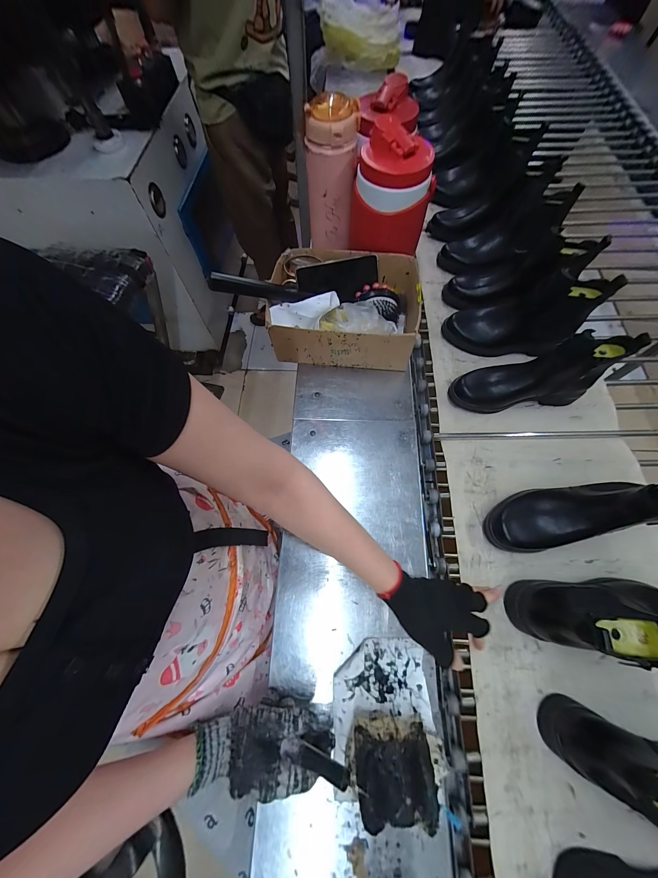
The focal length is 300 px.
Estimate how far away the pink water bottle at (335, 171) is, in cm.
58.2
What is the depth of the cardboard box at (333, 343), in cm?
58.6
